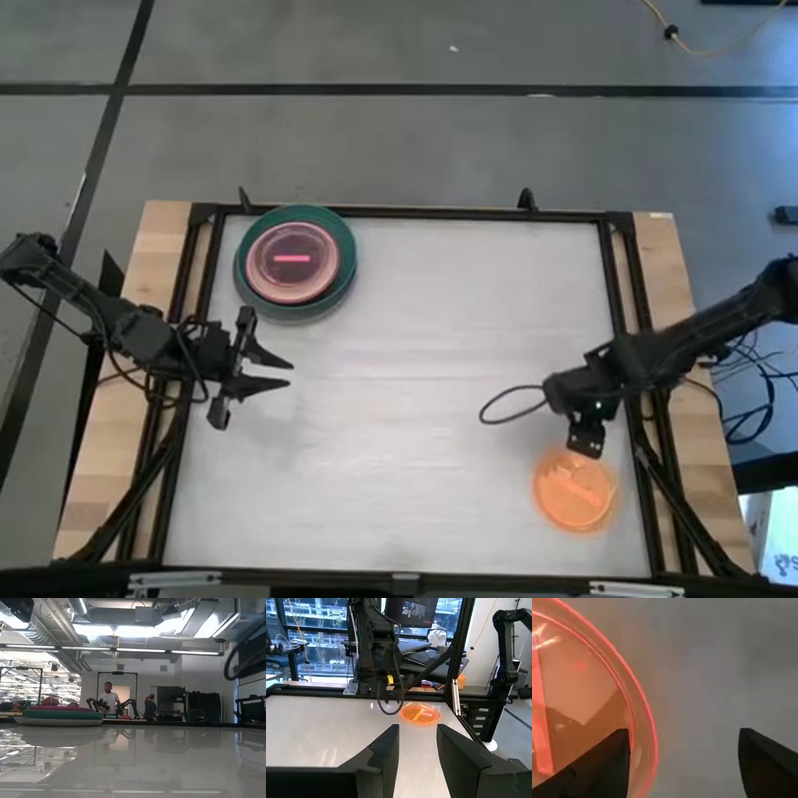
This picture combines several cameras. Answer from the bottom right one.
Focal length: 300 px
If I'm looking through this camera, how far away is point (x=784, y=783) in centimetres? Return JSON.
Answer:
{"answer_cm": 7.8}
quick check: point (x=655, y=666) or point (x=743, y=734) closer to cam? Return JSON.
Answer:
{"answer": "point (x=743, y=734)"}
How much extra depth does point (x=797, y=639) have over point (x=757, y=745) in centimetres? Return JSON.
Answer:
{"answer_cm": 3.5}
